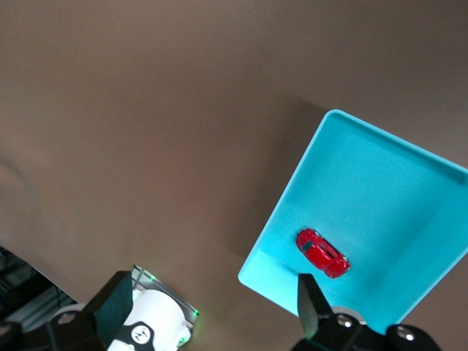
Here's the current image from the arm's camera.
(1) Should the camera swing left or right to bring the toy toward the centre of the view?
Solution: right
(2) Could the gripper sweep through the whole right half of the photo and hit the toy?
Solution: yes
